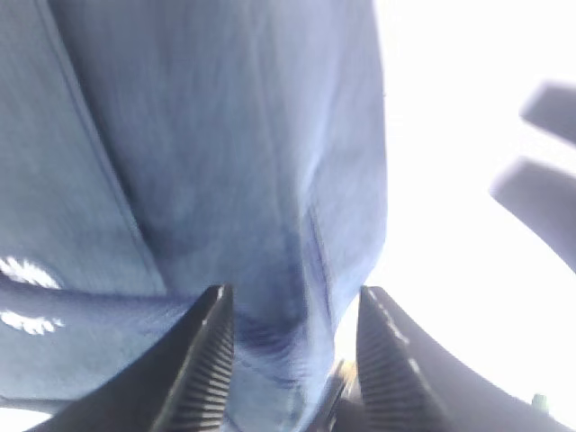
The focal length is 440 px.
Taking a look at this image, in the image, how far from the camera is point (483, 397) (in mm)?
70

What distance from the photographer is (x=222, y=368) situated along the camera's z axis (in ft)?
0.344

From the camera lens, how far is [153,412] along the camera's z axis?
6.4 cm

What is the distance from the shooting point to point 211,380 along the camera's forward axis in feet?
0.304

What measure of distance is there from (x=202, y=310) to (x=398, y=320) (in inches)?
1.72

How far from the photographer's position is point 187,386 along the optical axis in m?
0.075

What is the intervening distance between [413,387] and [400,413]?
0.44 inches

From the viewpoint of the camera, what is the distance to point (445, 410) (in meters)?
0.065

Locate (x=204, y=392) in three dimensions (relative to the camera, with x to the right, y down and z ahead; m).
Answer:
(-0.016, 0.038, 0.088)

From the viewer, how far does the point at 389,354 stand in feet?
0.295

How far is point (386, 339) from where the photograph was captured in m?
0.091

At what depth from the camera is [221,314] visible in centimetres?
10.4

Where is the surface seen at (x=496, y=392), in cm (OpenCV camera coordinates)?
(3.3, 3.1, 7.1)

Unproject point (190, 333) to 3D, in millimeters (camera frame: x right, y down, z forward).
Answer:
(-20, 27, 91)
